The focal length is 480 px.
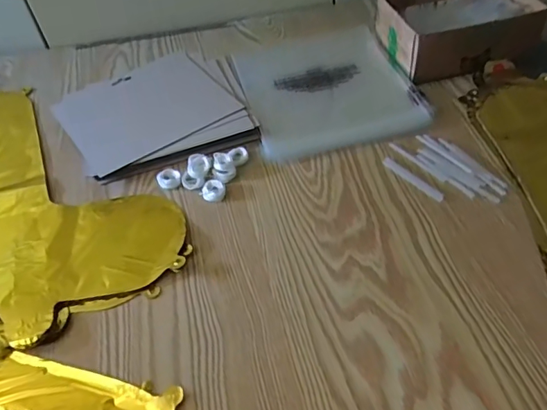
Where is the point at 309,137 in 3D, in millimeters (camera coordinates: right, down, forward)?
(44, -82, 578)

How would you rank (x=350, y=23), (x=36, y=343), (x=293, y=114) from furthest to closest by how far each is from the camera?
(x=350, y=23) > (x=293, y=114) > (x=36, y=343)

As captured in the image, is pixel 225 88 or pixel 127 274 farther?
pixel 225 88

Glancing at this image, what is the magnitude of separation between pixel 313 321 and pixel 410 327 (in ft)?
0.272

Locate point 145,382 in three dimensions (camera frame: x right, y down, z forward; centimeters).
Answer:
(-10.3, 14.4, 39.2)

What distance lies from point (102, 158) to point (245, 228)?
20.5cm

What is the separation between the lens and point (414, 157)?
54.5 centimetres

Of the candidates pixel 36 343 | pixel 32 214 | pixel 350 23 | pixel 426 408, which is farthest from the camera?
pixel 350 23

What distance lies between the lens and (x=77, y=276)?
460mm

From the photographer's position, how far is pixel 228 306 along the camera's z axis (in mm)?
434

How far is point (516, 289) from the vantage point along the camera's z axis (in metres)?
0.420

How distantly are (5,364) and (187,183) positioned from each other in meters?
0.241

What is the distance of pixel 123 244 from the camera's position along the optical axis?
19.14 inches

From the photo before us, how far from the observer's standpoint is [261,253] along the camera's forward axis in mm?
470

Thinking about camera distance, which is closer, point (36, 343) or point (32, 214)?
point (36, 343)

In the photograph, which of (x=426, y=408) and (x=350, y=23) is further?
(x=350, y=23)

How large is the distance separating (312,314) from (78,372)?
7.94 inches

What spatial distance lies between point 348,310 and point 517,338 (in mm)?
141

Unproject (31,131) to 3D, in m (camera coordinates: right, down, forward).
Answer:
(-0.312, -0.095, 0.627)

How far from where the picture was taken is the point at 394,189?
1.697ft

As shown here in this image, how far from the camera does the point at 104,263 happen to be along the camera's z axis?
47.0 centimetres

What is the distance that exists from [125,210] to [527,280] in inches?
15.83

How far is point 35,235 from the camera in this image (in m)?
0.501
